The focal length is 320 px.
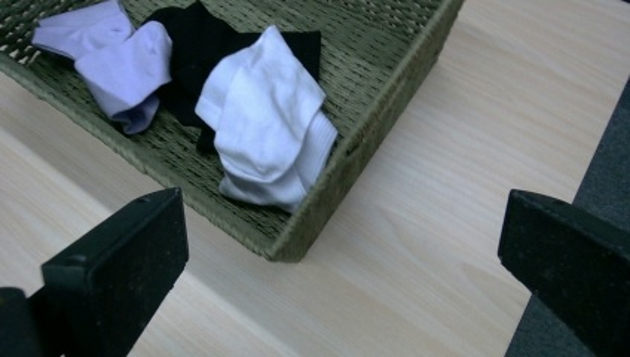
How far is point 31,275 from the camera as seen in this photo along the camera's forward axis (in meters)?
0.294

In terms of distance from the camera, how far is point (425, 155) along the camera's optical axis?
1.014 ft

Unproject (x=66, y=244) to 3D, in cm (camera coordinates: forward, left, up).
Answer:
(30.1, 23.3, -6.1)

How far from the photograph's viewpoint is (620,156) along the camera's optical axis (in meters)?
0.883

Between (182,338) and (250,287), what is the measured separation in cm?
7.0

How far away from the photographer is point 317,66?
1.055 ft

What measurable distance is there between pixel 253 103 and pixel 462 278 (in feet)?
0.761

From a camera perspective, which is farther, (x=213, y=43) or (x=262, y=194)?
(x=213, y=43)

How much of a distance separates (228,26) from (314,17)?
0.095 metres

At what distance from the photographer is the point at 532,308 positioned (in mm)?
817

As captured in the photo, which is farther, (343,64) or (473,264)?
(343,64)

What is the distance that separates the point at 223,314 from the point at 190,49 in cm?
26.1

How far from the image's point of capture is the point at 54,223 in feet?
1.009

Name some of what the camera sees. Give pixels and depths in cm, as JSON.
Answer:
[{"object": "white sock", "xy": [268, 118], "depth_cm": 26.6}]

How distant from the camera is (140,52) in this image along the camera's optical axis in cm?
31.7

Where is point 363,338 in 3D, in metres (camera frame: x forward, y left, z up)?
(0.265, -0.041, -0.131)

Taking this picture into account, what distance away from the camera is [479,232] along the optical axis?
0.285 m

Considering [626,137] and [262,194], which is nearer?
[262,194]
